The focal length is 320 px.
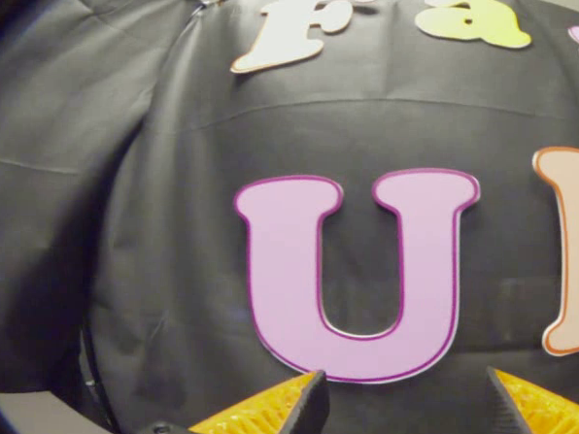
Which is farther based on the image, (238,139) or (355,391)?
(238,139)

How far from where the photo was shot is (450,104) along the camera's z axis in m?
0.392

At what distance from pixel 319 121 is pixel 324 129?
19mm

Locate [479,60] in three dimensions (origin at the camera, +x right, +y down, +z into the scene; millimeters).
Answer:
(275, -316, 404)

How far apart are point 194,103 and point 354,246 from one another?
42.8 centimetres

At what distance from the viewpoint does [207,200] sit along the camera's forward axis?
1.577 feet

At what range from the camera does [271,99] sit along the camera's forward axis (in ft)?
1.607

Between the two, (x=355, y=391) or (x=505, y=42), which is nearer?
(x=355, y=391)

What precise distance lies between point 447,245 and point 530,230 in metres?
0.113

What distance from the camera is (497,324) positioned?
0.294 metres

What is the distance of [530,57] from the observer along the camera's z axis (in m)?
0.380

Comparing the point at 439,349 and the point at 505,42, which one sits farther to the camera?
the point at 505,42

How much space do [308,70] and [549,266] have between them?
50.0 centimetres

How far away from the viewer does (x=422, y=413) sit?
302mm

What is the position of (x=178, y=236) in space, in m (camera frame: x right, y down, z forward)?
(-0.179, 0.028, 0.483)

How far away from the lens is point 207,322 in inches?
17.18

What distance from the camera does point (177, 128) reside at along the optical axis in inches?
21.28

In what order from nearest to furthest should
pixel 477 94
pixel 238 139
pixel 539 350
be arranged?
pixel 539 350 → pixel 477 94 → pixel 238 139

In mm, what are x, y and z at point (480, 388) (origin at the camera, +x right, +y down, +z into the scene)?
(213, 244, 282)

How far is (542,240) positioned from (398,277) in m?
0.193

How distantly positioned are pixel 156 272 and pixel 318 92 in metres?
0.398

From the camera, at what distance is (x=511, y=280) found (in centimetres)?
30.0

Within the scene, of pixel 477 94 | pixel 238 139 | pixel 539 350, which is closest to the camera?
pixel 539 350
